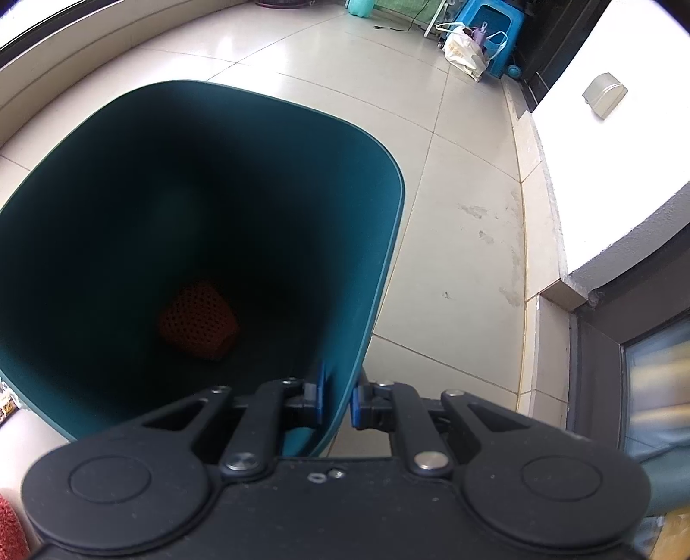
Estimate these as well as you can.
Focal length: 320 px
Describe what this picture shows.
A black gripper is at the rim of an open teal bin with a reddish mesh-like item inside, on a pale tiled floor beside a white wall.
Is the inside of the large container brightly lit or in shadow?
The inside of the container is mostly in dark shadow.
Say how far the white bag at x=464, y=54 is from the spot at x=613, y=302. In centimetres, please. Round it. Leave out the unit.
118
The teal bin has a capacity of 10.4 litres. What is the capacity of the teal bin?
10.4 litres
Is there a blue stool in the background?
Yes, there is a blue stool near the top of the picture.
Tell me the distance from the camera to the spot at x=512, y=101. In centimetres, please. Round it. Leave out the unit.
96
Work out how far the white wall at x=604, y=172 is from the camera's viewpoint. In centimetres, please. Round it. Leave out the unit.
41
